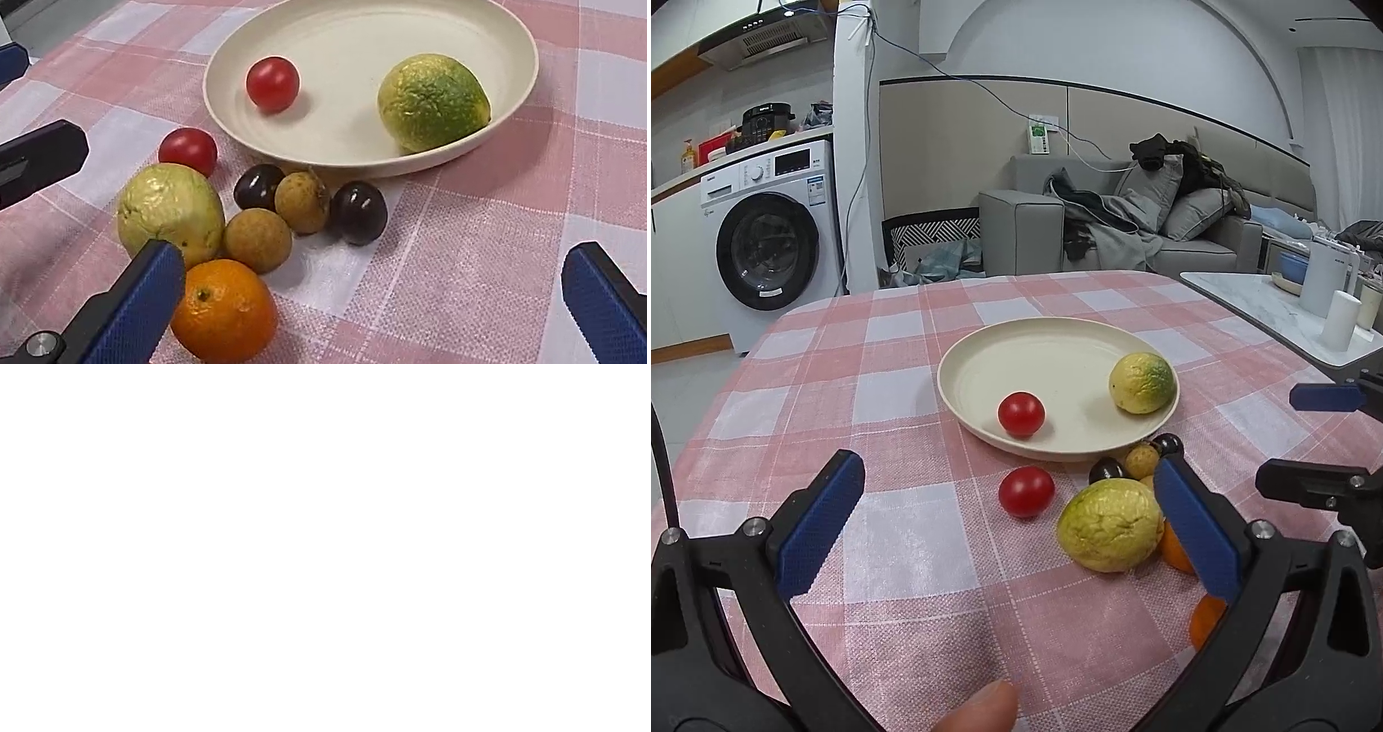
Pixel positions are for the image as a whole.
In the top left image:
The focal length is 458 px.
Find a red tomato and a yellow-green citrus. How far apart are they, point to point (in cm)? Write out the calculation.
Red tomato: pixel (271, 83), depth ≈ 25.1 cm
Yellow-green citrus: pixel (433, 104), depth ≈ 19.8 cm
Offset in the image plane ≈ 8.4 cm
Depth offset = 25.1 - 19.8 = 5.3 cm
Distance = √(offset in the image plane² + depth offset²) = √(8.4² + 5.3²) = 9.9 cm
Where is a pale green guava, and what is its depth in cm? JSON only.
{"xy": [170, 209], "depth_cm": 15.9}
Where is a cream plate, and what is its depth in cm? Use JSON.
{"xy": [390, 7], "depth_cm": 34.1}
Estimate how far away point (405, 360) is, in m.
0.151
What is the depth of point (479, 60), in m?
0.284
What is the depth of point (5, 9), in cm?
171.3
